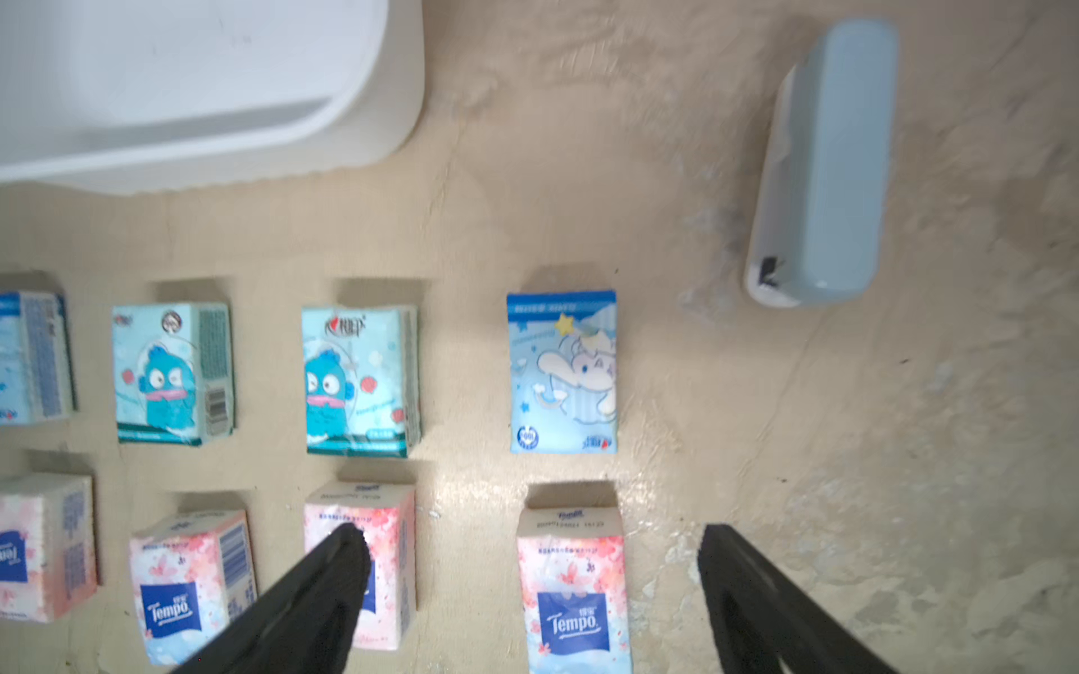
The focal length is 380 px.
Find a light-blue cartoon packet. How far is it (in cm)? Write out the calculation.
Location: (563, 331)
Edges: (512, 373), (616, 371)
Apparent span = √((616 - 512)² + (373 - 371)²) = 104 px
Actual span ≈ 4.9 cm
Distance from the camera = focal length · actual span / apparent span = 380 · 4.9 / 104 = 17.9 cm
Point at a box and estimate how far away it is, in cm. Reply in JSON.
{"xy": [170, 340], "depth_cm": 20.4}
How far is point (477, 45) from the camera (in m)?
0.203
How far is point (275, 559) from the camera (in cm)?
23.6
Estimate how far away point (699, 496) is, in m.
0.202
